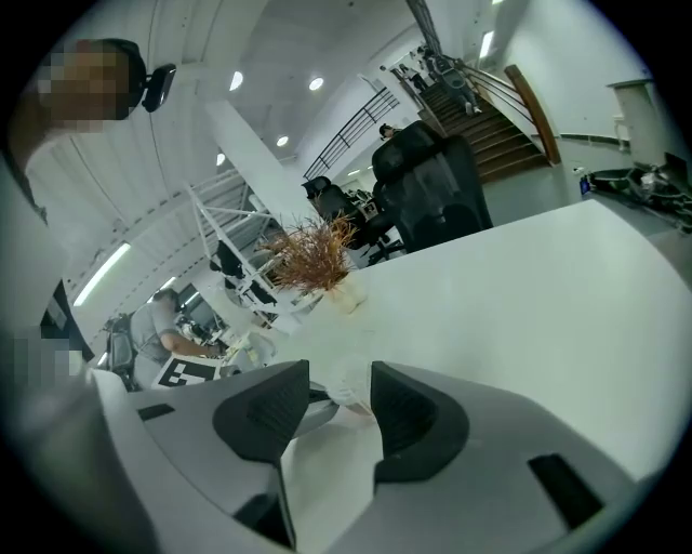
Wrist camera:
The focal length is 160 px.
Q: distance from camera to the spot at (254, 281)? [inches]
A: approx. 46.1 inches
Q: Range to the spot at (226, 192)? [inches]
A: approx. 48.9 inches
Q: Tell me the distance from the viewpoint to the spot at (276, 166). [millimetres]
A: approx. 1116 millimetres
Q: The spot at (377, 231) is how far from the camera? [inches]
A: approx. 54.2 inches
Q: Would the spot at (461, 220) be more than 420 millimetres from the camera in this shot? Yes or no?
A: yes
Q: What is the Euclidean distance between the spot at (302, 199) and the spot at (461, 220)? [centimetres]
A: approx. 113.0 centimetres
